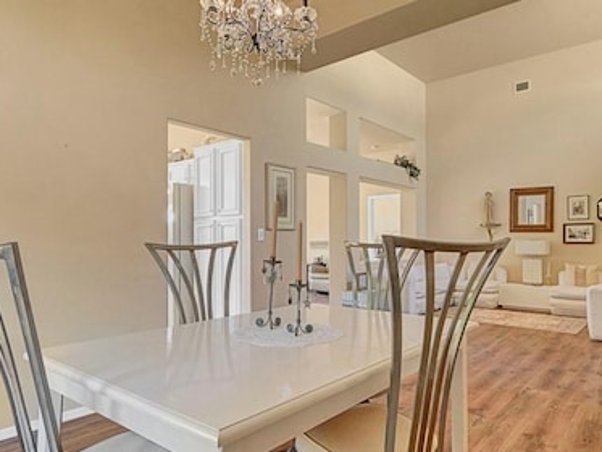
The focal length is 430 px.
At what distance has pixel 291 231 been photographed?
15.8 ft

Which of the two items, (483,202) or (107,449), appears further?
(483,202)

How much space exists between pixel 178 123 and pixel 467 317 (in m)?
2.82

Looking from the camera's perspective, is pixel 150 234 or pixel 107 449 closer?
pixel 107 449

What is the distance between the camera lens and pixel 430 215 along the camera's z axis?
8412 mm

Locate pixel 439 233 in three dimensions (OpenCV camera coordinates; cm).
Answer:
(267, 15, 824)

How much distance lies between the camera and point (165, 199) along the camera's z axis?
3.33m

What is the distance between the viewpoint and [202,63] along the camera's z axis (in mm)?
3643

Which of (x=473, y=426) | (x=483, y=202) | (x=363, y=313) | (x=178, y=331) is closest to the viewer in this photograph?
(x=178, y=331)

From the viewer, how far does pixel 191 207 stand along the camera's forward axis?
16.2ft

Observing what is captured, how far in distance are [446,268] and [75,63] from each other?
5.10m

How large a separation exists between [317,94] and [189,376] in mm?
4410

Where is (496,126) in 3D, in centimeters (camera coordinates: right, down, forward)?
(354, -178, 783)

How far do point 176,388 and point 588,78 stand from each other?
8137 millimetres

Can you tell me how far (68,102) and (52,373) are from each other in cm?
206

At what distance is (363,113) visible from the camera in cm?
625

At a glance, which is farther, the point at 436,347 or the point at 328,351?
the point at 328,351

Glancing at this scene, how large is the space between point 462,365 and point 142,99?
277 centimetres

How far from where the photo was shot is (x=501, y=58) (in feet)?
23.8

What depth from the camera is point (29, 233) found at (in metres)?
2.60

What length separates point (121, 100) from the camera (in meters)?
3.07

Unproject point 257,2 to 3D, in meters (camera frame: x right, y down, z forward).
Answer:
(-0.23, -1.18, 2.31)

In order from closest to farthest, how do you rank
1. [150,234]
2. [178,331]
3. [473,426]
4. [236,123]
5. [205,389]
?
[205,389] → [178,331] → [473,426] → [150,234] → [236,123]
